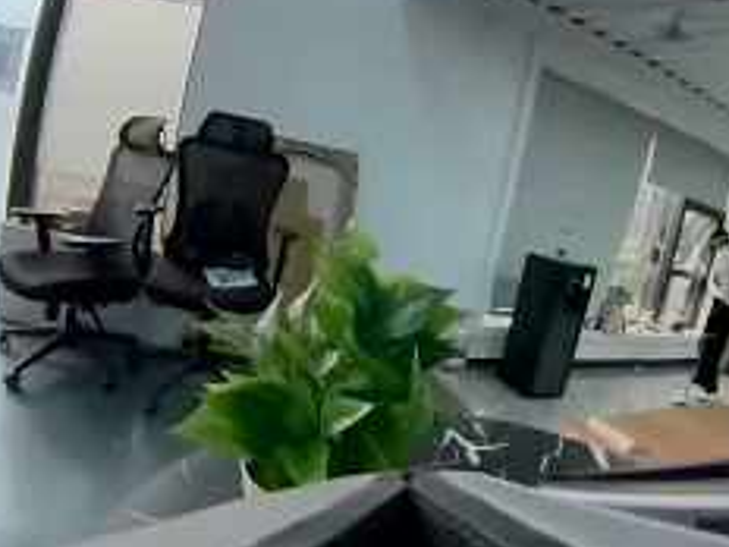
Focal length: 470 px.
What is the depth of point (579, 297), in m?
3.569
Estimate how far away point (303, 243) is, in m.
2.920
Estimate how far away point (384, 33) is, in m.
3.007
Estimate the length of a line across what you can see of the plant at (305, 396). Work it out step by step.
Real span ≈ 20.4 cm
Edges: (254, 475), (383, 277)
Span in pixels = √((383 − 254)² + (475 − 277)²) = 236 px
